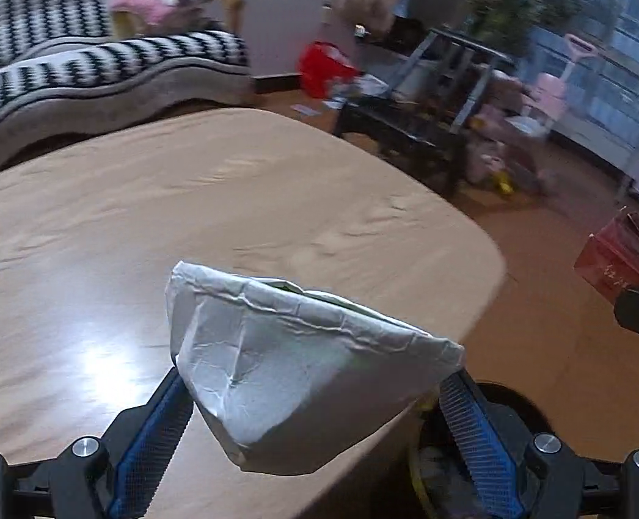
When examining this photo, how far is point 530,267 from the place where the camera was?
1.150 m

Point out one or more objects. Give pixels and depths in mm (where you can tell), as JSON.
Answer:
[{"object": "crumpled white paper cup", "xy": [292, 370], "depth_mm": 70}, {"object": "bin", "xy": [459, 486]}, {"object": "wooden table", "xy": [126, 242], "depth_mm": 310}, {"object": "carton", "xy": [622, 260]}]

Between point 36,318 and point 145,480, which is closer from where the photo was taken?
point 145,480

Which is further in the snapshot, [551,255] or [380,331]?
[551,255]

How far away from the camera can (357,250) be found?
0.351m

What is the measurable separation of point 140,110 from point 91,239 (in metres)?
0.714

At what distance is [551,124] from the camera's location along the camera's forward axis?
1511mm

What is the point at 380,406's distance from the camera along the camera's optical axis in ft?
0.253

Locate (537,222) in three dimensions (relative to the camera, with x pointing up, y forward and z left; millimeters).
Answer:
(165, 1422, -939)

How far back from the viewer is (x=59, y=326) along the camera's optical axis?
0.229 m

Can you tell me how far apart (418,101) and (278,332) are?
146.8cm

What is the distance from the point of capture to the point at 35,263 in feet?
0.883

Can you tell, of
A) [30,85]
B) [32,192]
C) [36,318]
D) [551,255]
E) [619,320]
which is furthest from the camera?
[551,255]

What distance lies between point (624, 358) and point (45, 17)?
226.5 cm

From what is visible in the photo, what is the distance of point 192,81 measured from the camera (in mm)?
930

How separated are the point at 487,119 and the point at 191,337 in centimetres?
160.6

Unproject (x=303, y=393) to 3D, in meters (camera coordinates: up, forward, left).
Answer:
(-0.026, 0.069, 0.003)

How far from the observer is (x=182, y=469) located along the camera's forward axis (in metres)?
0.177
